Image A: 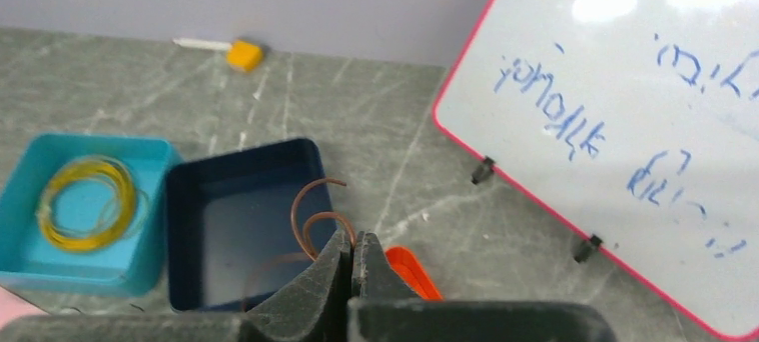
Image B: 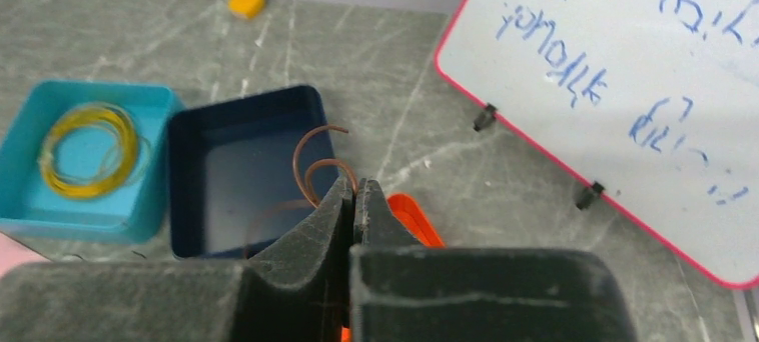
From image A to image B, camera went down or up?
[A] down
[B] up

[A]

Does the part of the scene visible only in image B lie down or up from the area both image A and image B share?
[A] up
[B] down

[B]

